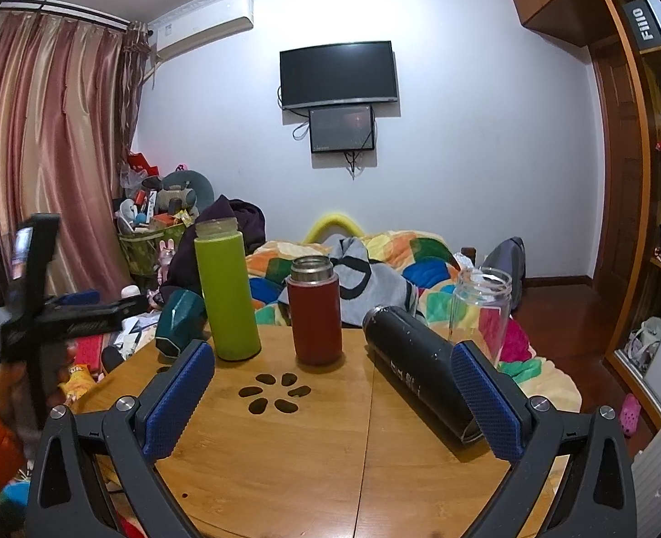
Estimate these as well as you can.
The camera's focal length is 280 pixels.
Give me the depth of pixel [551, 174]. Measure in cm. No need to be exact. It's 151cm away.
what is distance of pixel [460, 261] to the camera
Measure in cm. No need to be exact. Approximately 114cm.
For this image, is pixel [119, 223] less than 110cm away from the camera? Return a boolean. False
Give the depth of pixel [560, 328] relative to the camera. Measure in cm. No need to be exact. That's 129cm.
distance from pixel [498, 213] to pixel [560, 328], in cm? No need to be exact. The distance is about 90cm.
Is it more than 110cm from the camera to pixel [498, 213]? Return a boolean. True
